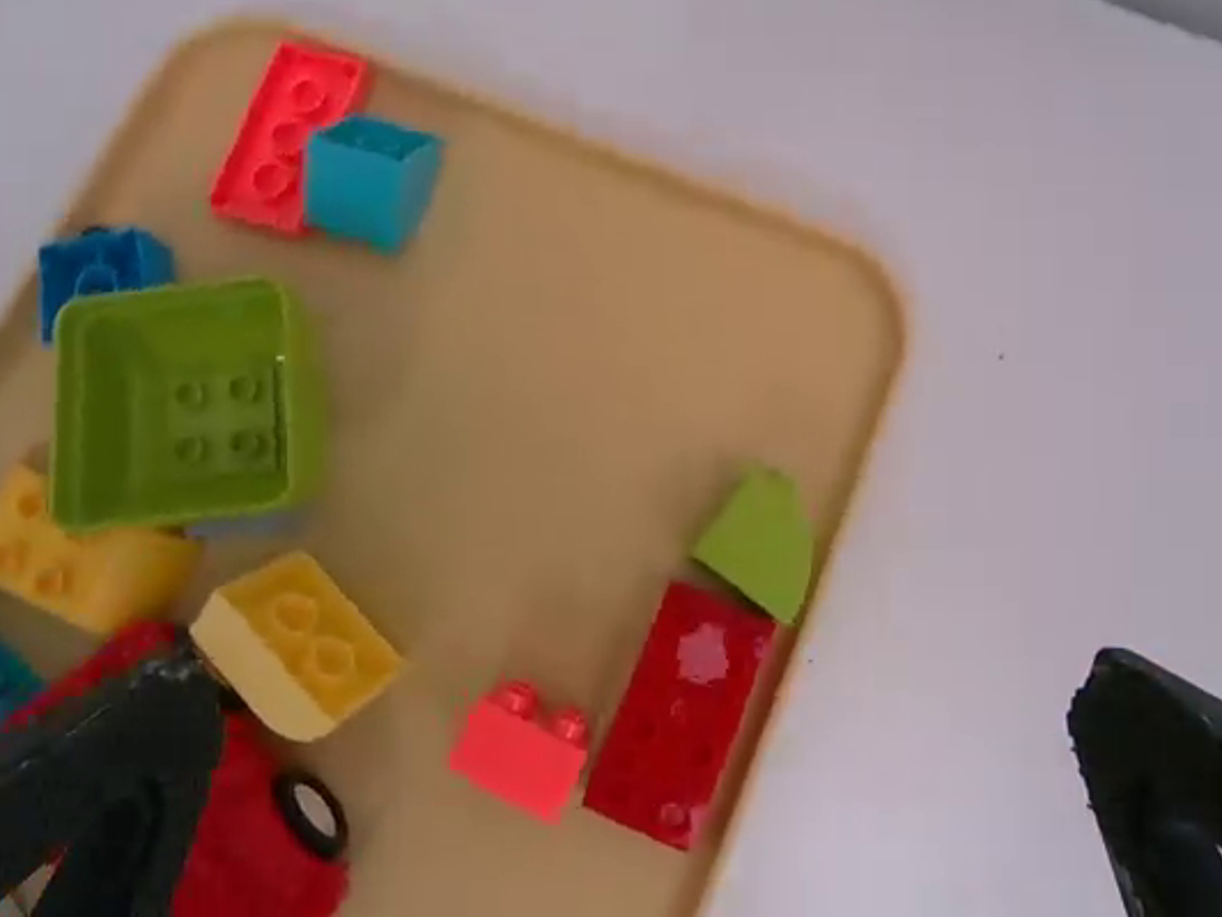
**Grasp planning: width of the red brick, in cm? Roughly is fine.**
Approx. 3 cm

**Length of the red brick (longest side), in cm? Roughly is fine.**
Approx. 7 cm

